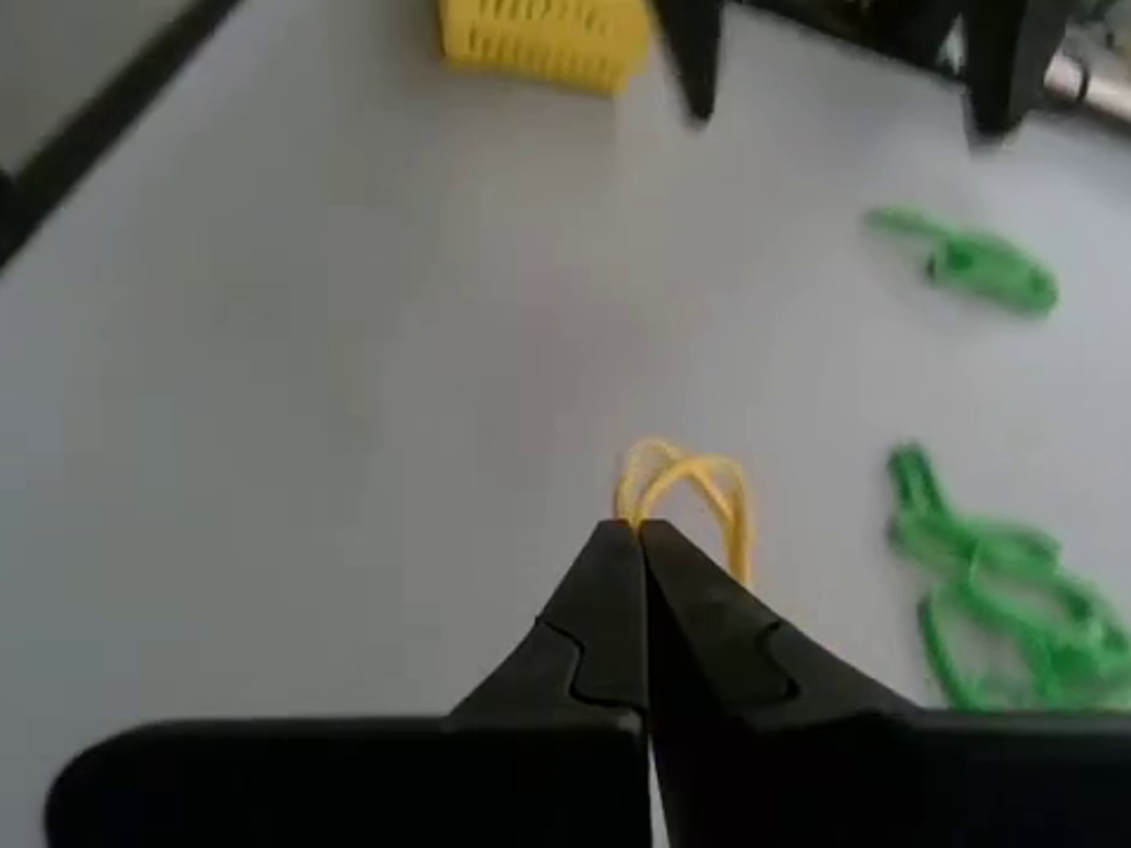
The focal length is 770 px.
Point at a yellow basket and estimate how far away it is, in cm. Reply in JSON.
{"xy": [571, 43], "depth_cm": 35.4}
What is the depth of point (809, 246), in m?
0.362
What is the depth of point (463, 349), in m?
0.258
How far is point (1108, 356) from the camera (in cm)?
38.9
